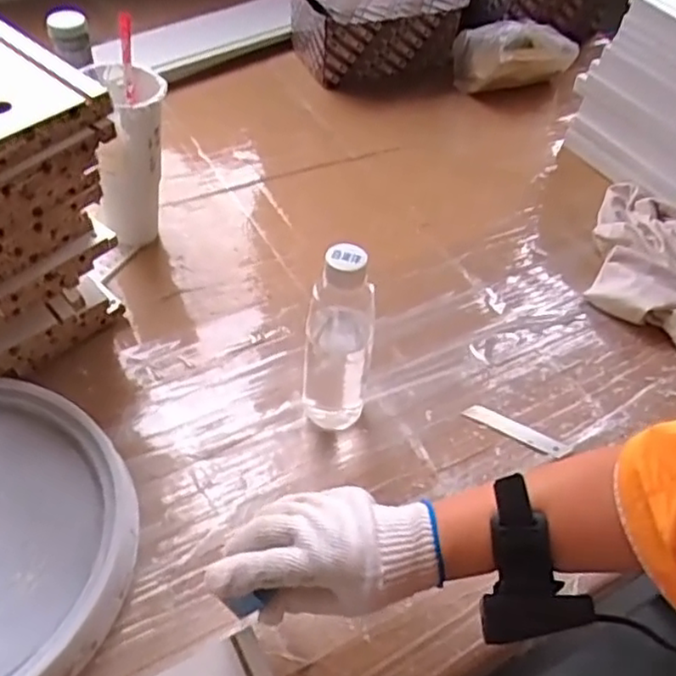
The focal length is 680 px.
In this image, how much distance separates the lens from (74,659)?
0.47m

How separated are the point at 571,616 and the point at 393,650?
13.6 centimetres

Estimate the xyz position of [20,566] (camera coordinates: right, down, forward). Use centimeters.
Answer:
(-23.9, 17.3, 51.2)

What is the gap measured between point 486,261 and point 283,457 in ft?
1.25

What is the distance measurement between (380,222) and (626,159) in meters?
0.40

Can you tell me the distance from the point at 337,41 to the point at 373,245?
0.48m

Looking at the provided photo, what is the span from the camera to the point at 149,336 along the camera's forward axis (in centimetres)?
73.5

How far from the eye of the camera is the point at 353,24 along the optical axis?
1089mm

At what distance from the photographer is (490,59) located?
111.0 cm

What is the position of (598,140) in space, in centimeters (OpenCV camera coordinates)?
(38.0, -28.8, 99.0)

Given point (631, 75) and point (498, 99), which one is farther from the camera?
point (498, 99)

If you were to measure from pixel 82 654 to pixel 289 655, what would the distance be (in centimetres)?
14.6

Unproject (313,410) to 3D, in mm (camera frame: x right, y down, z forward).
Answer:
(-23, 68, 637)

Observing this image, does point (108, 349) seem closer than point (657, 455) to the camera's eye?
No

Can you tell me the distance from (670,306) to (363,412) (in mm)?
366

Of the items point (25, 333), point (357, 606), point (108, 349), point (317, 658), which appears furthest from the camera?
point (108, 349)

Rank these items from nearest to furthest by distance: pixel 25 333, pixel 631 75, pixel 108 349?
pixel 25 333 < pixel 108 349 < pixel 631 75

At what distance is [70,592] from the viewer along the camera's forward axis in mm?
496

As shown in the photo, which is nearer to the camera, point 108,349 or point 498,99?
point 108,349

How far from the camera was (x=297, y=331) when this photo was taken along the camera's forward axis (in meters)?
0.74

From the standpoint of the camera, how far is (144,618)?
20.24 inches

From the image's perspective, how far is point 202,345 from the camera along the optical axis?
0.70 metres

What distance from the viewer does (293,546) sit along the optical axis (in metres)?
0.43
